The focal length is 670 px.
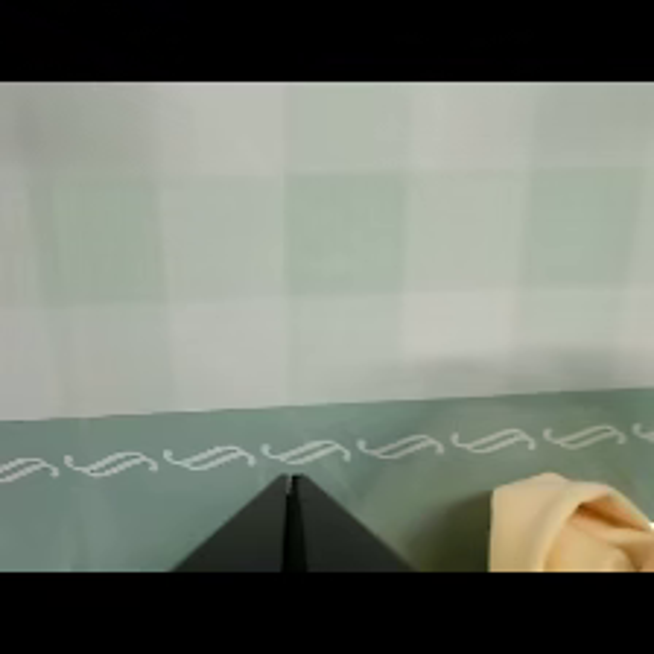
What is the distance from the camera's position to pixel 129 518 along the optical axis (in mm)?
262

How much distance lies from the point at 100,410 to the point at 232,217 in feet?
0.282

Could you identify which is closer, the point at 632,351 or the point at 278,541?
the point at 278,541

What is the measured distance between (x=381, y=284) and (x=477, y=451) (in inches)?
3.24

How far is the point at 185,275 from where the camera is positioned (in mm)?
233

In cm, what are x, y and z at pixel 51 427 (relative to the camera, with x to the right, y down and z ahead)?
(-8.6, 2.4, 24.8)

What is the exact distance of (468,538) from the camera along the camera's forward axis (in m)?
0.283

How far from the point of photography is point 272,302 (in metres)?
0.240

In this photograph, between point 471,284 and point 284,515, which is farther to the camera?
point 471,284

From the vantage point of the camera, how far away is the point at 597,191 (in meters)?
0.238

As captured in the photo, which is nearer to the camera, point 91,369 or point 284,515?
point 284,515

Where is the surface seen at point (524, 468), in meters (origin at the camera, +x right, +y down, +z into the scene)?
(0.098, 0.043, 0.275)

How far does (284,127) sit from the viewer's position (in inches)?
8.56

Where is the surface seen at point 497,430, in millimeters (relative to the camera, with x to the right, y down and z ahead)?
(86, 27, 268)

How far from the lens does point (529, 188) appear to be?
0.769 feet

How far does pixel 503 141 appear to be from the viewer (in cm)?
22.7

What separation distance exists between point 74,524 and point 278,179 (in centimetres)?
15.2

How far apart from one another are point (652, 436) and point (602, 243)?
88 millimetres

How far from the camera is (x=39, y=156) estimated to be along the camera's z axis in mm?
213

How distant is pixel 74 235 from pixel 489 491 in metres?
0.189

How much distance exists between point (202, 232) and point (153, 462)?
0.090 meters
